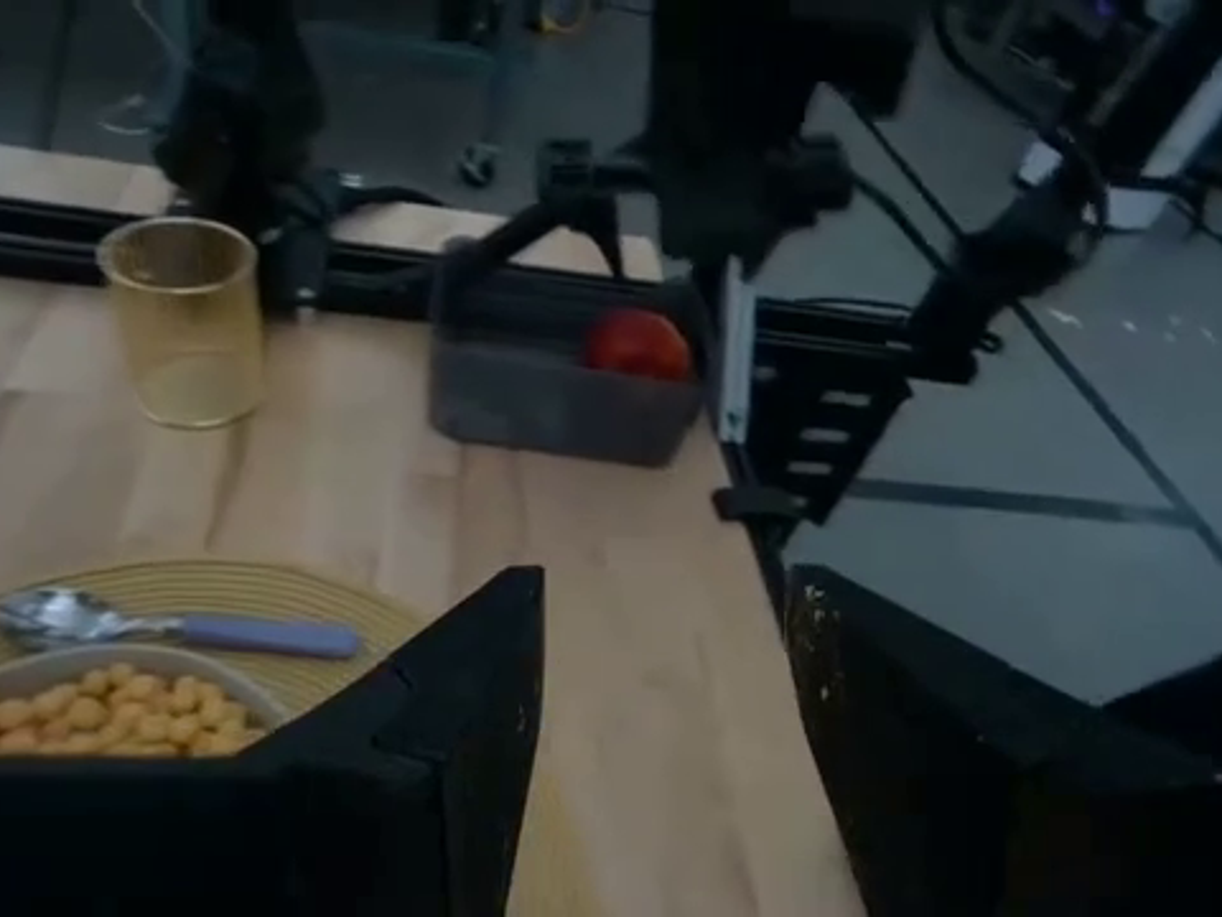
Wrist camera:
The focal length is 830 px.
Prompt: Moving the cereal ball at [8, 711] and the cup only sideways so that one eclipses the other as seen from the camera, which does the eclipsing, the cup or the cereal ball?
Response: the cereal ball

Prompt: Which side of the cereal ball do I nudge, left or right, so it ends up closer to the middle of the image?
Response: left

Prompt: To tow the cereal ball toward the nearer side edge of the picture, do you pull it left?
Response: yes

